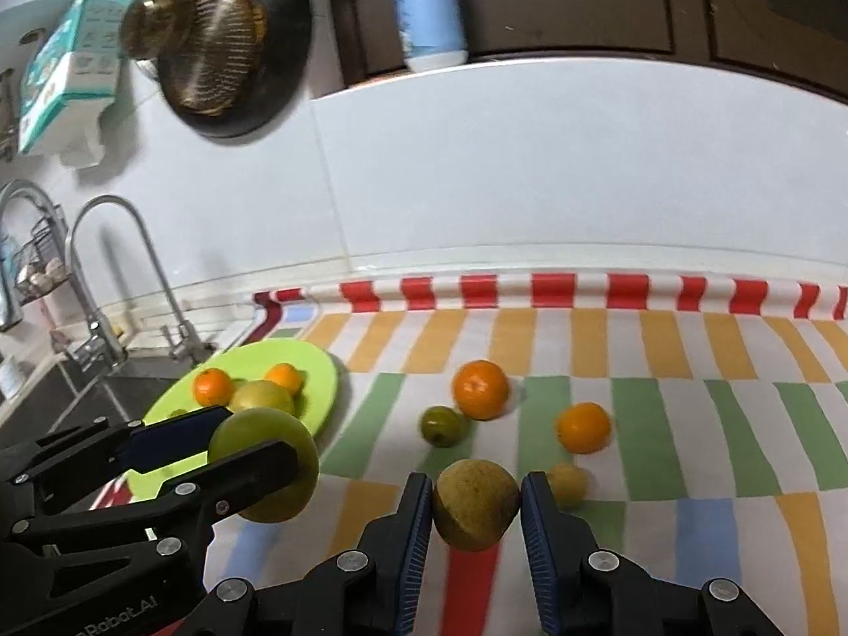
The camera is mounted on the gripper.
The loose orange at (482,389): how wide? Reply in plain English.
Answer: A gripper closing on the loose orange at (482,389) needs an opening of about 4.2cm.
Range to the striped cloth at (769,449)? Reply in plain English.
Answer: The z-distance from the camera to the striped cloth at (769,449) is 23.0cm.
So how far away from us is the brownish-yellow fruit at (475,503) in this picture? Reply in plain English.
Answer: From where the picture was taken, the brownish-yellow fruit at (475,503) is about 10.9cm away.
